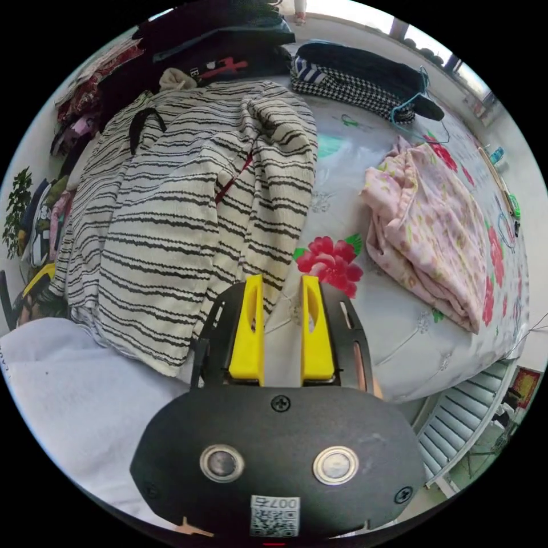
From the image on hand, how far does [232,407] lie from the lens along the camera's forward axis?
4.2 cm

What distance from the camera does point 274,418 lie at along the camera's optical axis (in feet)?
0.129

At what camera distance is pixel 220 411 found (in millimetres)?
40

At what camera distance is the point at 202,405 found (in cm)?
4.1

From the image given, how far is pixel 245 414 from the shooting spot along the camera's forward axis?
1.58 inches

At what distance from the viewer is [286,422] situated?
0.038m

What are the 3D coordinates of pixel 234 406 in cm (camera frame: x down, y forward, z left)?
(4.3, 4.2, 1.3)

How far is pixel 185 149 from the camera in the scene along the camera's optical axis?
222 millimetres

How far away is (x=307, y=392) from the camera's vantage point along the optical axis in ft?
0.151

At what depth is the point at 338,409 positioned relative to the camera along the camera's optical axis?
4.0 centimetres
